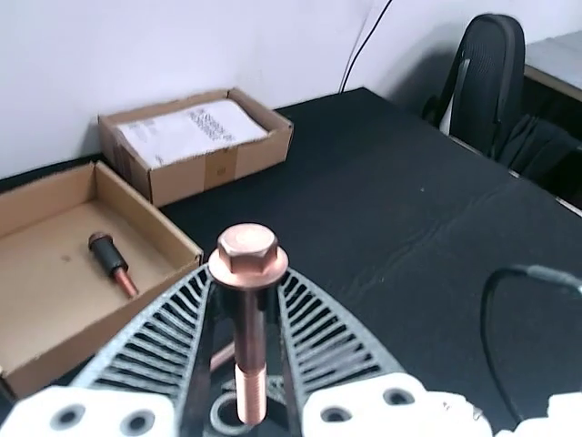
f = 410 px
Input: Please tell me the depth of the spot at (x=418, y=153) as seen from the camera. In m, please. Format: JSON
Output: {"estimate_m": 0.65}
Input: The copper bolt at (x=247, y=338) or the spot at (x=541, y=298): which one is nearer the camera? Format: JSON
Output: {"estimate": "copper bolt at (x=247, y=338)"}
Input: i need the depth for the spot at (x=574, y=97)
In m, please. Format: JSON
Output: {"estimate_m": 1.02}
Input: Depth order question: does the spot at (x=456, y=393) come after the spot at (x=493, y=206) going away from the camera? Format: JSON
Output: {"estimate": false}
Input: Does the spot at (x=321, y=315) sit beyond the 0.06 m mark from the camera? Format: JSON
Output: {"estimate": true}
Input: Distance, the copper bolt at (x=247, y=338) to the spot at (x=321, y=315), in m? Format: JSON
Output: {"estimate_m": 0.04}
Input: How much is the distance from the spot at (x=418, y=153) to the spot at (x=574, y=97), in m? Format: JSON
Output: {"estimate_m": 0.66}
Input: how far apart the spot at (x=493, y=206) and the spot at (x=456, y=393)
In m, please. Format: JSON
Output: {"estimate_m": 0.33}
